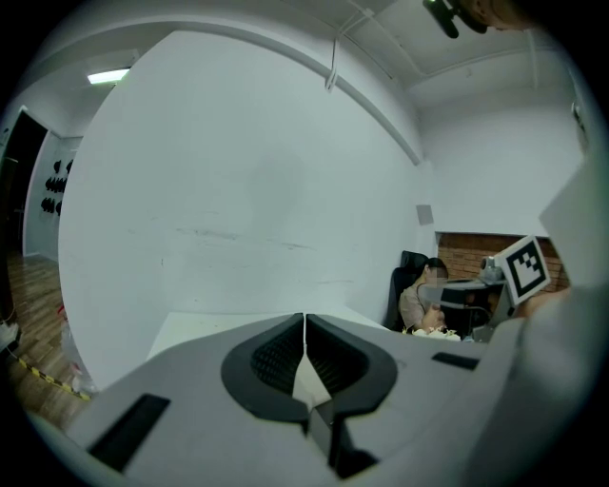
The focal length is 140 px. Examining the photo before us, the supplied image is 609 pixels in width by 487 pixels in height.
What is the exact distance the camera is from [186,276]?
15.68 inches

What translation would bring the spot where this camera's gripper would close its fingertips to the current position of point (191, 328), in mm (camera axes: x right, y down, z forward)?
(-348, 202, 218)

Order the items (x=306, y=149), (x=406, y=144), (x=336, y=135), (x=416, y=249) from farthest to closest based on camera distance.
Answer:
(x=416, y=249), (x=406, y=144), (x=336, y=135), (x=306, y=149)

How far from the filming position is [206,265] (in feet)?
1.416

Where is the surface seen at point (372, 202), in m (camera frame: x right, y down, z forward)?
(0.422, -0.262, 0.836)

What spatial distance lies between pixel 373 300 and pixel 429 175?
4.976 feet

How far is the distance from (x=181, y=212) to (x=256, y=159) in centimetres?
32.7

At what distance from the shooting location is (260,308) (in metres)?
0.530

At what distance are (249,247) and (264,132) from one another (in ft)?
1.527

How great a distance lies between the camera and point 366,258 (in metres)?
0.838

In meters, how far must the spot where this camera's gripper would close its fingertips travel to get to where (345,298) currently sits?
0.744

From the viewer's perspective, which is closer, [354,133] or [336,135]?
[336,135]

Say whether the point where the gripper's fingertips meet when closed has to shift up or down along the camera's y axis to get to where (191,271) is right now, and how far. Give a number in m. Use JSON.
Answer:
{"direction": "down", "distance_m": 0.040}

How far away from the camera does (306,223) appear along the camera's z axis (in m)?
0.610

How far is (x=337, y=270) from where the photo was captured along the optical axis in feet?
2.357

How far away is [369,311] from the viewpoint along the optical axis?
3.019ft

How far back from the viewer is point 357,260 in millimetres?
793

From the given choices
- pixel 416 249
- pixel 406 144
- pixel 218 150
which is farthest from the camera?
pixel 416 249

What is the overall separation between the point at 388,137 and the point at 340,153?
0.724 m

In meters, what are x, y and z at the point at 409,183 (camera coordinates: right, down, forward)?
(1.009, -0.588, 1.152)

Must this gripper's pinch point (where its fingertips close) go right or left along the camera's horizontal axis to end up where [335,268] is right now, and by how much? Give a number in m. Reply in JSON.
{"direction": "right", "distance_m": 0.145}

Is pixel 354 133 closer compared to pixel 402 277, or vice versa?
pixel 354 133

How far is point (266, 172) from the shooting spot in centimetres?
51.0

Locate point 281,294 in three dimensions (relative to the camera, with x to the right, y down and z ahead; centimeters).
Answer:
(-9.9, 21.0, 57.3)

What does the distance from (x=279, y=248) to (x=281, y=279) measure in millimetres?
125

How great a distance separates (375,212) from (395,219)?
0.289m

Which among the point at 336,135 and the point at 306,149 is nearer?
the point at 306,149
